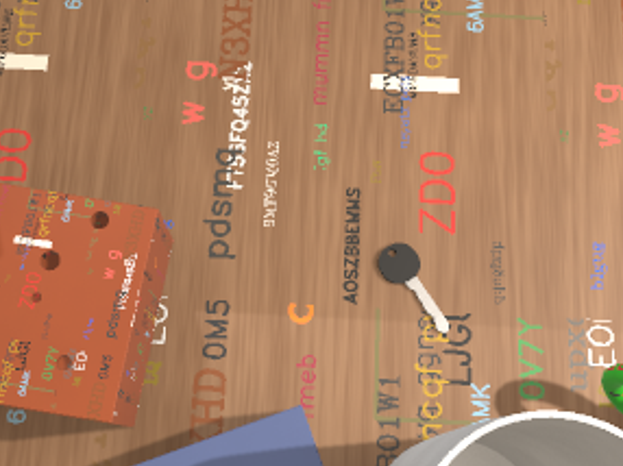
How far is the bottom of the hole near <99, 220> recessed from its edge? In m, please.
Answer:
approx. 0.008 meters
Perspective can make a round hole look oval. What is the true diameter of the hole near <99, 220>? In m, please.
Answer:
approx. 0.008 meters
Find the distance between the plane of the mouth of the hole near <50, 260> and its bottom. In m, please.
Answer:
approx. 0.006 meters
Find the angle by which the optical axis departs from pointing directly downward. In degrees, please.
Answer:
approx. 16 deg
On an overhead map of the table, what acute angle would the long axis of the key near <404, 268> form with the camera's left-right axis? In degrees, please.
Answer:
approx. 66 deg
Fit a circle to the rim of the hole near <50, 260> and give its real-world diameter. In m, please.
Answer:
approx. 0.009 meters
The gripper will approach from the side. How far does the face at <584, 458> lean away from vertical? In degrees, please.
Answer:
approx. 2 deg
